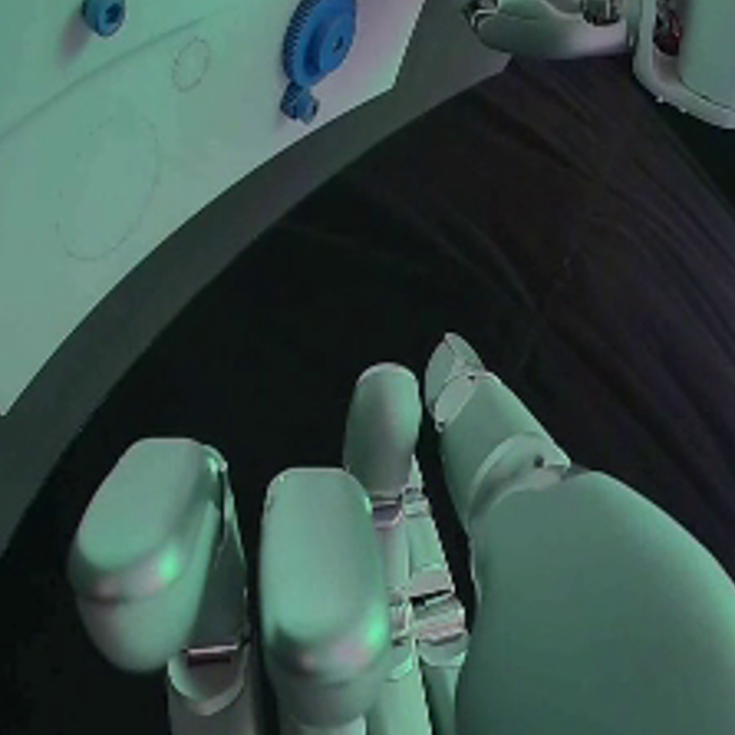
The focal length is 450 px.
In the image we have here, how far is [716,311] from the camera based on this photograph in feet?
4.364

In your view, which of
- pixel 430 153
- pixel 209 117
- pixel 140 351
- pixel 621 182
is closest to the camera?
pixel 209 117

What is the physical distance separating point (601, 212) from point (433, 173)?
626mm

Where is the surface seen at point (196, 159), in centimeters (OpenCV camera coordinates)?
(-10.7, -10.2, 26.6)

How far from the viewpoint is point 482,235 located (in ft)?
3.337

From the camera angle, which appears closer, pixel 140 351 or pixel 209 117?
pixel 209 117

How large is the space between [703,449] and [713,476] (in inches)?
2.53

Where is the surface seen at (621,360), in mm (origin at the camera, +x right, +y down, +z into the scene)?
(603, -37, 960)

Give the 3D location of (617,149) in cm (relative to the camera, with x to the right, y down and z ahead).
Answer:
(99.2, -81.2, 166.3)

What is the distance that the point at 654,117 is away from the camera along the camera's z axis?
2269 millimetres

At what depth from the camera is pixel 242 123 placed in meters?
0.285

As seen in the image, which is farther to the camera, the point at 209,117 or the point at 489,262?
the point at 489,262

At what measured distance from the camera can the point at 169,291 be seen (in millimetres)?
322

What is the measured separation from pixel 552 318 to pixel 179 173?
86.6 centimetres

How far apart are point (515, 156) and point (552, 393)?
2.353 ft

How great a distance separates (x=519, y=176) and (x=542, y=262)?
0.292 metres

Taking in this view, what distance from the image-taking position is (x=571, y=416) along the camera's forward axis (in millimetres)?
819

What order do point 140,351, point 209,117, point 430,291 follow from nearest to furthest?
point 209,117 → point 140,351 → point 430,291

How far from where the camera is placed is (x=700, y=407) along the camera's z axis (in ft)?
3.271

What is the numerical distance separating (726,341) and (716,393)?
0.342 meters

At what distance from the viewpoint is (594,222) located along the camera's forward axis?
49.30 inches

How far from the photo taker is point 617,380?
3.021 ft
